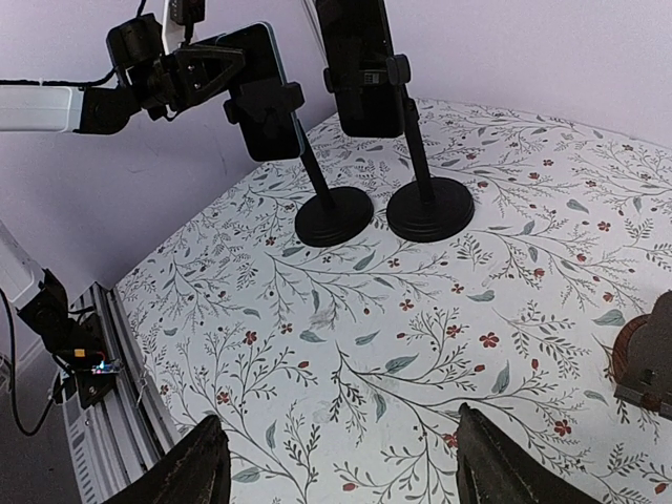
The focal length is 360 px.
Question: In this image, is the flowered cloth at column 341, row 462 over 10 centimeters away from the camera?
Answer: Yep

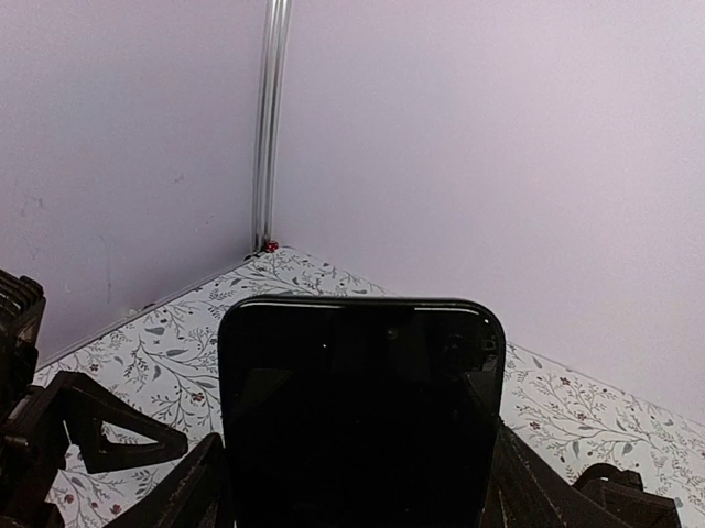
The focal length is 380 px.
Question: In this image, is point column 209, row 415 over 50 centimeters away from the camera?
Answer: Nope

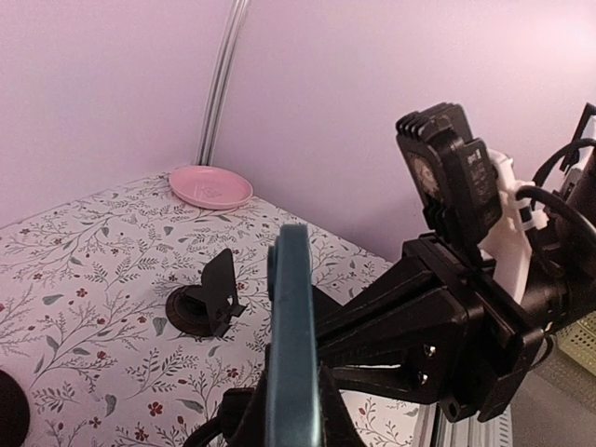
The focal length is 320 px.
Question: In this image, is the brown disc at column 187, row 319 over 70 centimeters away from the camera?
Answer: Nope

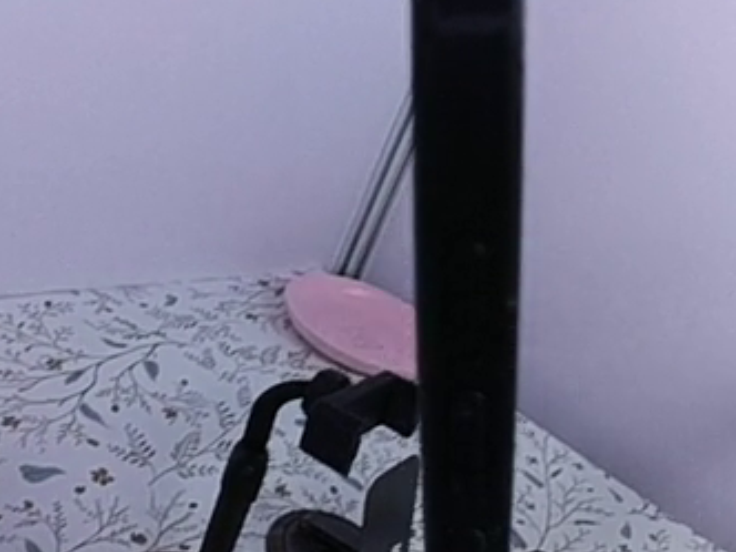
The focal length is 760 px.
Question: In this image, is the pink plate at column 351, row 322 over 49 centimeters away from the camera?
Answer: Yep

